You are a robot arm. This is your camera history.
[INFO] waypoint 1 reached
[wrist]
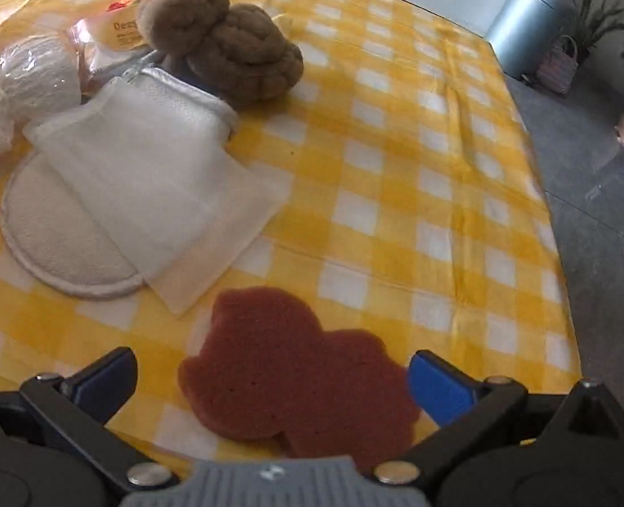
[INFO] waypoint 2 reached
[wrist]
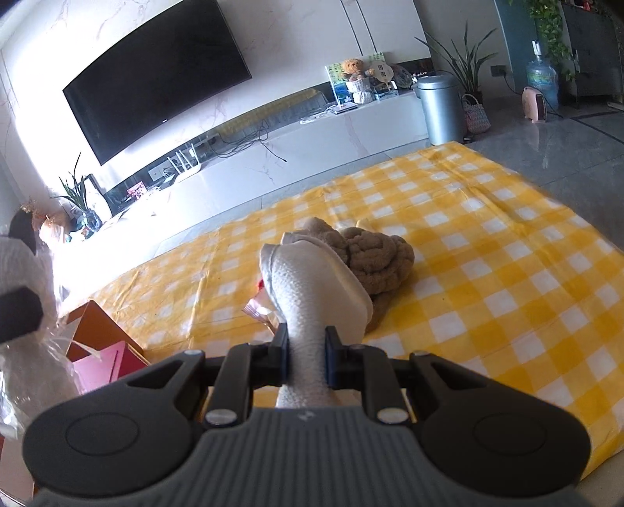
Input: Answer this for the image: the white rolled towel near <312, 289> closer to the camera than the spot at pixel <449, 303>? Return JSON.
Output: {"estimate": true}
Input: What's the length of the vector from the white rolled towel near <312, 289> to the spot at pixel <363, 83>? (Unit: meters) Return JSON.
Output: {"estimate_m": 1.753}
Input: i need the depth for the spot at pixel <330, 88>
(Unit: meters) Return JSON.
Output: {"estimate_m": 1.640}
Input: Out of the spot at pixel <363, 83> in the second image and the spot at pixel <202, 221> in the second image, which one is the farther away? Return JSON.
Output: {"estimate": "spot at pixel <202, 221> in the second image"}
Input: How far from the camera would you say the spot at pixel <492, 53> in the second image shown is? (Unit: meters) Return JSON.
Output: {"estimate_m": 1.366}
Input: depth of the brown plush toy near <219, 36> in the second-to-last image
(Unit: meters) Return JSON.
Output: {"estimate_m": 0.254}
